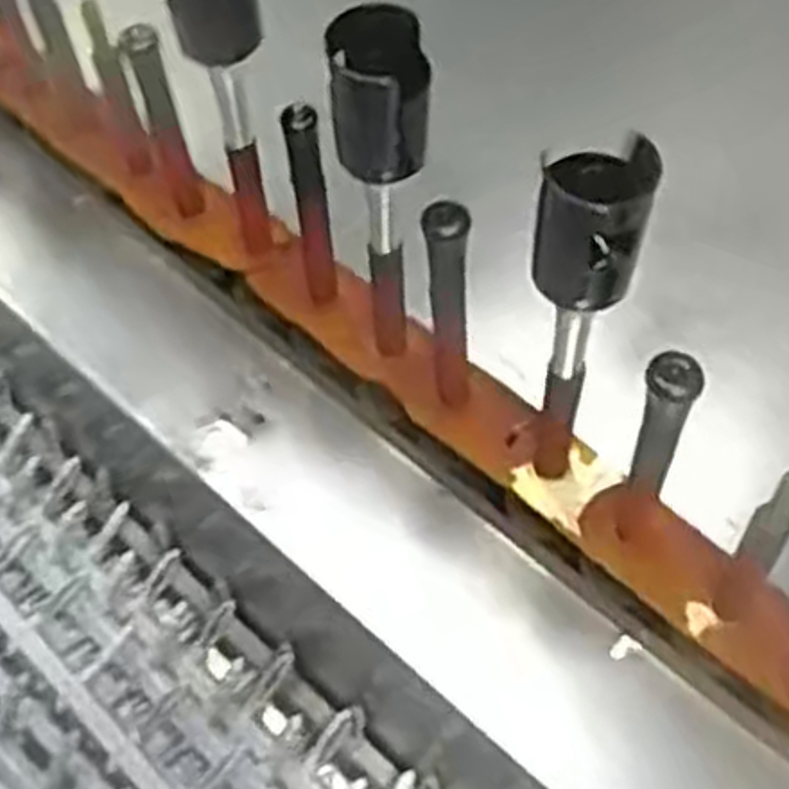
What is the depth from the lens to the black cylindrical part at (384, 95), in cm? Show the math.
Edge pixels: (373, 2), (388, 185)
True span across the line of sight ≈ 7.7 cm
Apparent span = √((388 − 373)² + (185 − 2)²) = 184 px
Focal length ≈ 1230 px
Distance = focal length × true span / apparent span = 1230 × 7.7 / 184 = 51.5 cm
